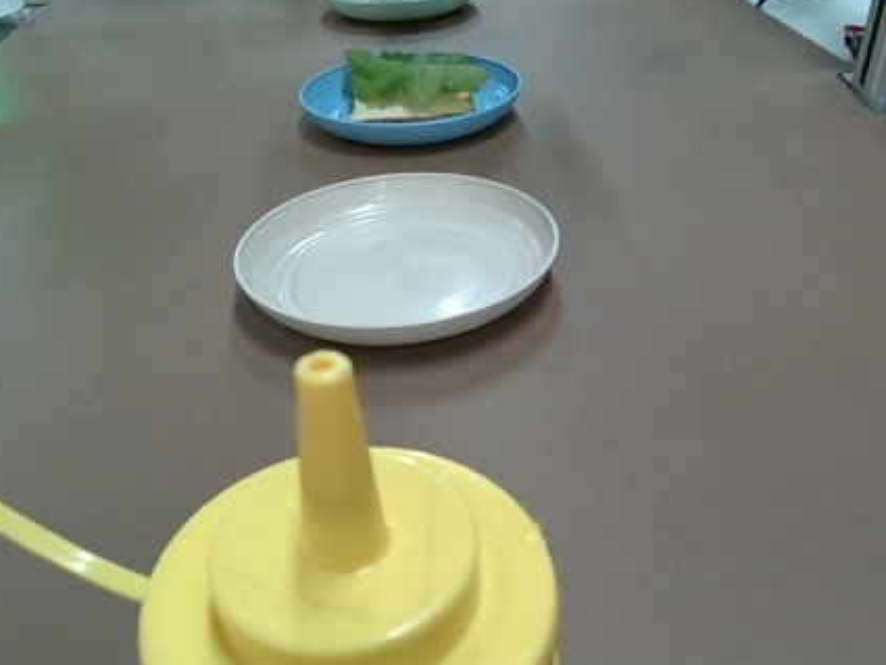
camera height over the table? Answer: roughly 25.7 centimetres
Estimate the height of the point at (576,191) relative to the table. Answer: roughly 0.0 centimetres
